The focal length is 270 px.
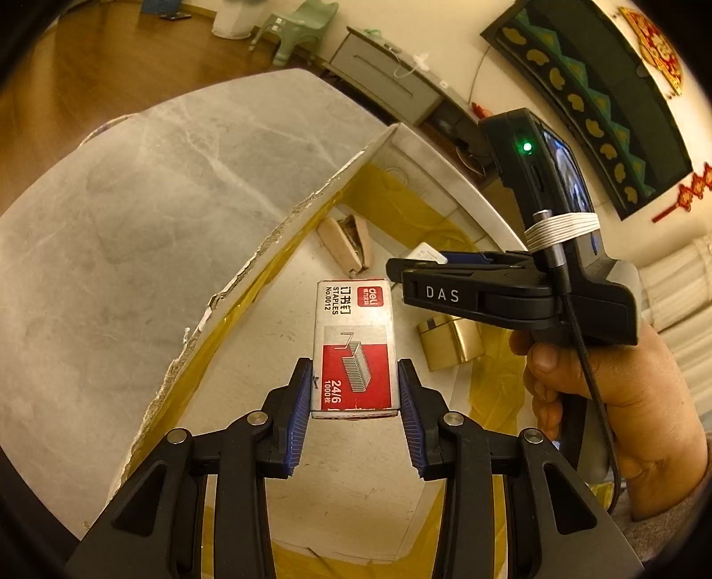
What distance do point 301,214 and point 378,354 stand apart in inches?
2.63

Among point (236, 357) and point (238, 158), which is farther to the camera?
point (238, 158)

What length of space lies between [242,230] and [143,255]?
0.09 meters

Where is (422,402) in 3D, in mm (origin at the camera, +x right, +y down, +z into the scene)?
(24, 36, 86)

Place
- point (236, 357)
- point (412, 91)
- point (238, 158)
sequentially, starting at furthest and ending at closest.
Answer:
1. point (412, 91)
2. point (238, 158)
3. point (236, 357)

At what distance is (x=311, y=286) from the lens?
232 millimetres

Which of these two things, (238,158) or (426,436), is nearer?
(426,436)

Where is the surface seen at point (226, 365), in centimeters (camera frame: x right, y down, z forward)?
(-8.7, 4.9, 17.3)

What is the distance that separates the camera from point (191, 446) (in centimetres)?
6.2

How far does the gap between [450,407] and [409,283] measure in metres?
0.19

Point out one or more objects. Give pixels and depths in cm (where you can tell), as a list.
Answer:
- grey marble table [111, 232]
- white cardboard box [285, 232]: 9.9 cm

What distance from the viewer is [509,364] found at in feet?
0.75

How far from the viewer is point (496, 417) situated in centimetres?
20.3

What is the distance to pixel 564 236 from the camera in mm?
79

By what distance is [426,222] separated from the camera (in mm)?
250

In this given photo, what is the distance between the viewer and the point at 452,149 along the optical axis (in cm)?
125.3

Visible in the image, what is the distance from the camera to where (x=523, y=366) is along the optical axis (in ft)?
0.69
